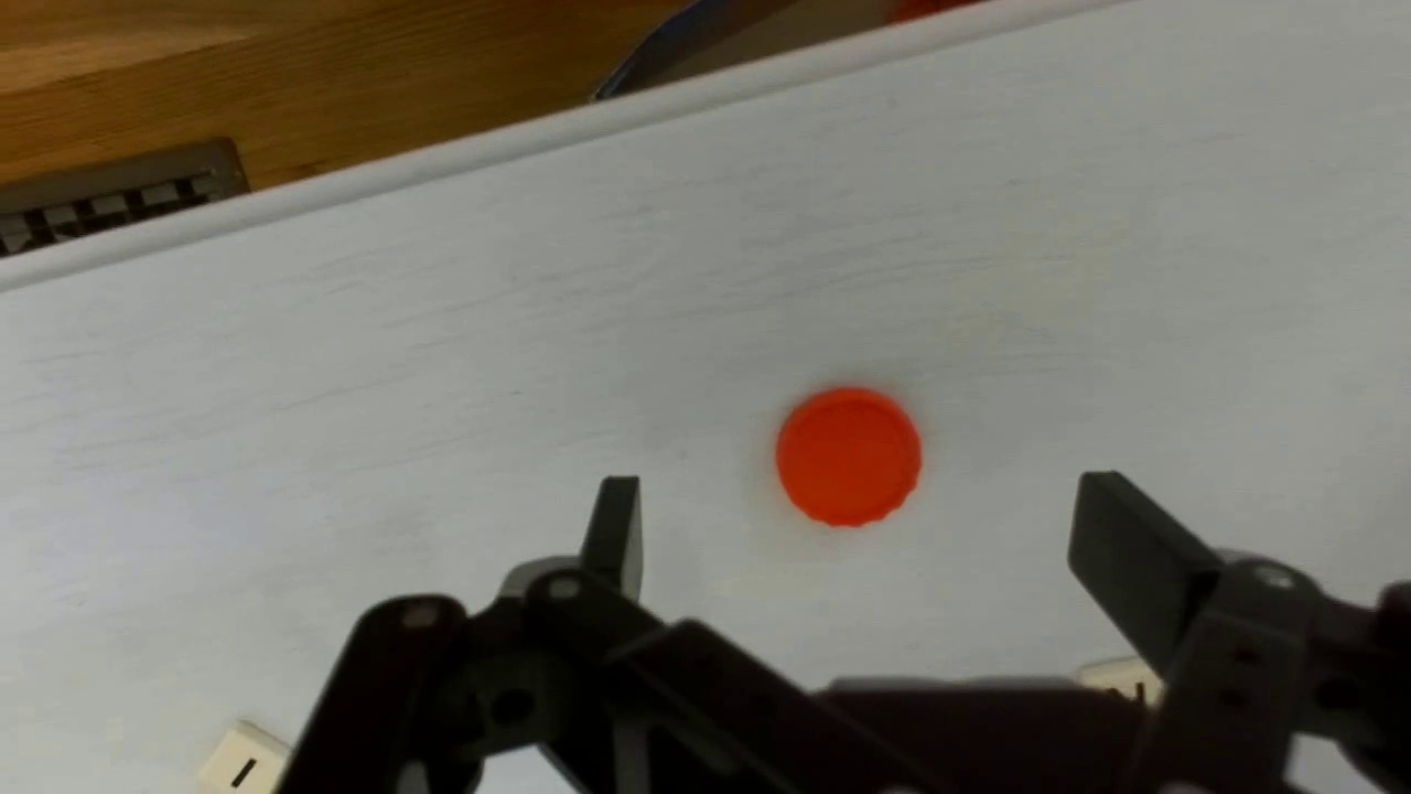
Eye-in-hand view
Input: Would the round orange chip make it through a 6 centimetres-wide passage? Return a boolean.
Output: True
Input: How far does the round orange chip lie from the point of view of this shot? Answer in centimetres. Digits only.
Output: 18.3
